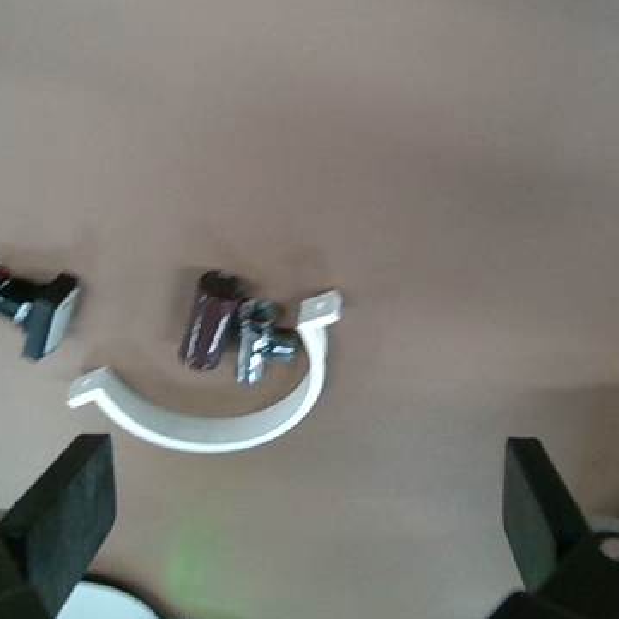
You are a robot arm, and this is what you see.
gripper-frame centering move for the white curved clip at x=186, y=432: 4 inches to the left, 5 inches down
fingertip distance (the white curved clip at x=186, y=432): 14 inches
